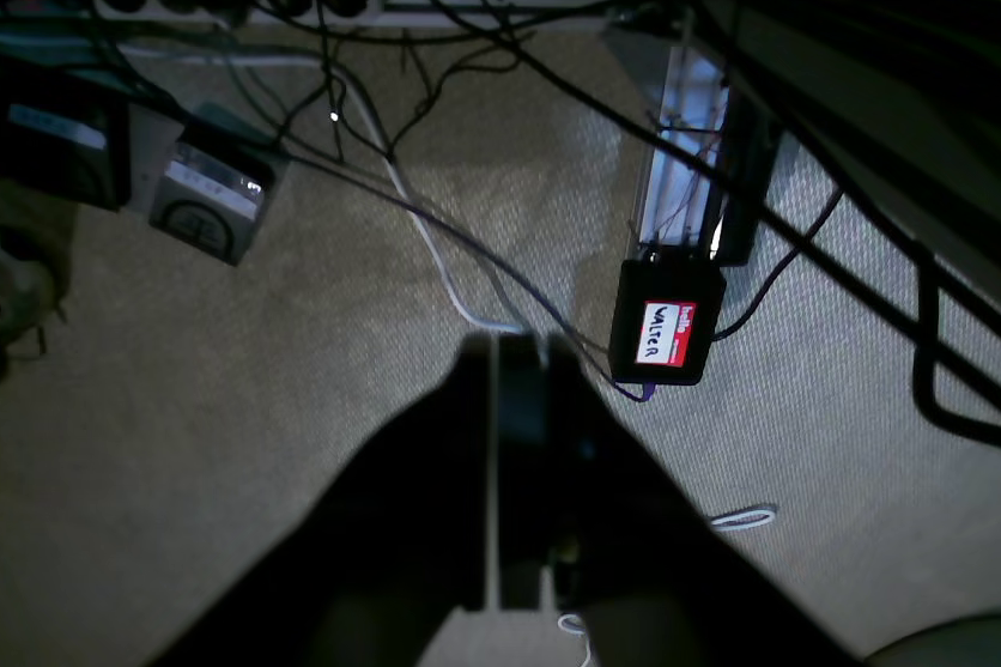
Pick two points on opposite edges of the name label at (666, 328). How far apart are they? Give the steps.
Real size ≈ 6.7 cm
Opposite edges: (660, 365), (671, 302)
Size in the image = √((671 - 660)² + (365 - 302)²) = 64 px
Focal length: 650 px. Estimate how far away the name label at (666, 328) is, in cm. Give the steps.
Depth = focal length · real size / size in the image = 650 · 6.7 / 64 = 68.0 cm
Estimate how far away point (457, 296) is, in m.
0.679
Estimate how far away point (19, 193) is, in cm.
62.5
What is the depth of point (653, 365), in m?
0.688
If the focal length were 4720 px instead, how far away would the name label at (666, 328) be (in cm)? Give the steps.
Depth = focal length · real size / size in the image = 4720 · 6.7 / 64 = 494.1 cm
